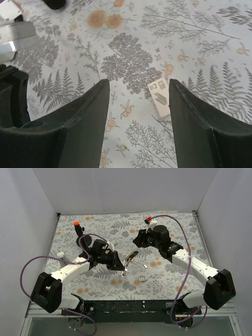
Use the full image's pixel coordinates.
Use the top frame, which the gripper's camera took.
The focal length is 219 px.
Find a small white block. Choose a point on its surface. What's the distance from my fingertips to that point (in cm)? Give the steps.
Where the fingertips would meet: pixel (138, 84), depth ≈ 14.9 cm
Small white block: pixel (158, 90), depth ≈ 33.1 cm
Forward = object depth - fingertip depth = 33.1 - 14.9 = 18.2 cm
Right of the fingertips ≈ 2.8 cm
Down from the fingertips ≈ 3.2 cm
Straight-line distance = √(forward² + right² + down²) = √(18.2² + 2.8² + 3.2²) = 18.7 cm
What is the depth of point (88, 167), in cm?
9.1
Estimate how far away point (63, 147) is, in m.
0.063
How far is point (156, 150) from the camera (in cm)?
32.4
